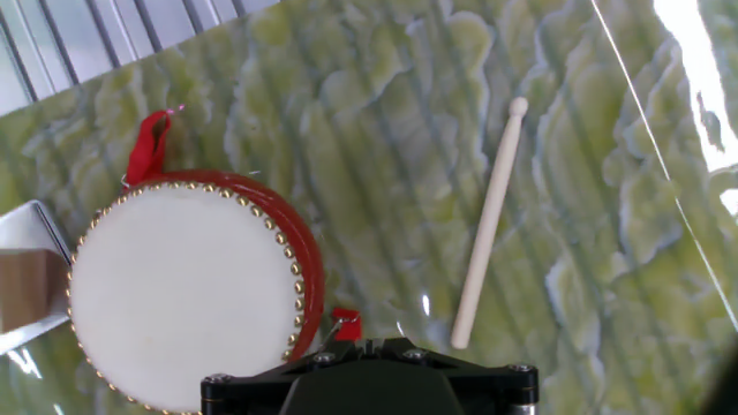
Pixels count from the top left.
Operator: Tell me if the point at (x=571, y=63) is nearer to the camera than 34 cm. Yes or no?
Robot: no
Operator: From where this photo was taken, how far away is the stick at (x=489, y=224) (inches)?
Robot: ~17.9 in
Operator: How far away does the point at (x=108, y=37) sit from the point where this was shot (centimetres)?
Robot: ~45.9 cm
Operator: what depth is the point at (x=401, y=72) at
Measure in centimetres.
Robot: ~45.9 cm
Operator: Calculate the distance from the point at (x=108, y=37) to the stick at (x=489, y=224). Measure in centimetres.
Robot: ~37.2 cm
